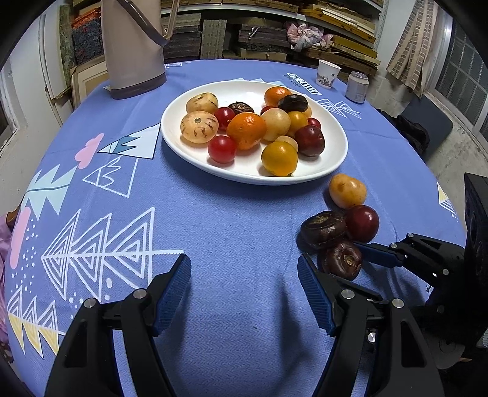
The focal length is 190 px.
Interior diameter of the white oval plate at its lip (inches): 10
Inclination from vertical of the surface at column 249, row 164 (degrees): 88
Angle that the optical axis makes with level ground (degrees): 54
